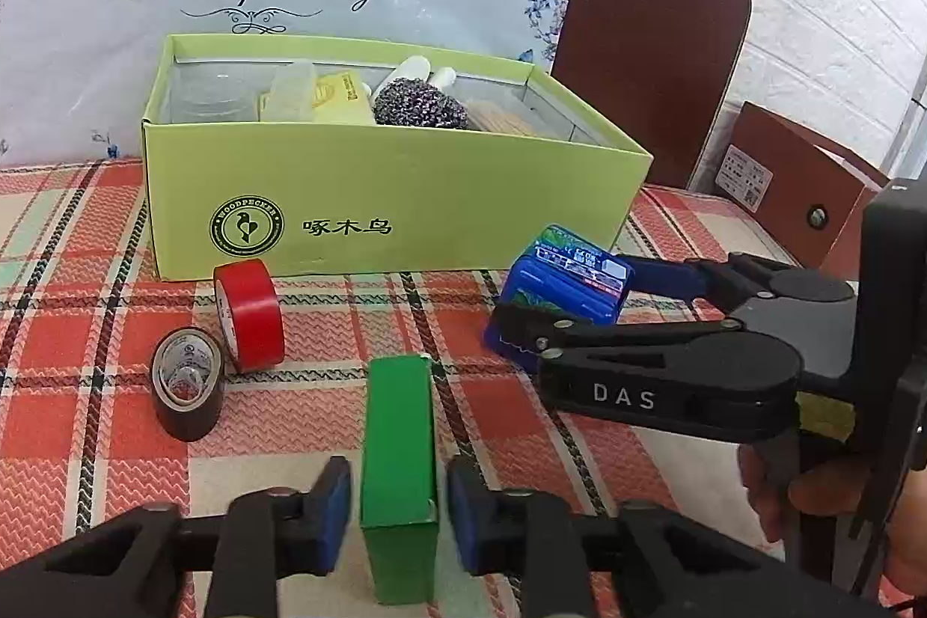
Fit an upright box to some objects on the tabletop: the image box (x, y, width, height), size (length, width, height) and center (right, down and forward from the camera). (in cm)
- black tape roll: [150, 327, 74, 115], [4.6, 2.9, 1.8], [-10.9, 3.1, 20.1] cm
- red tape roll: [214, 259, 71, 114], [3.4, 2.1, 4.4], [-8.9, 0.7, 21.7] cm

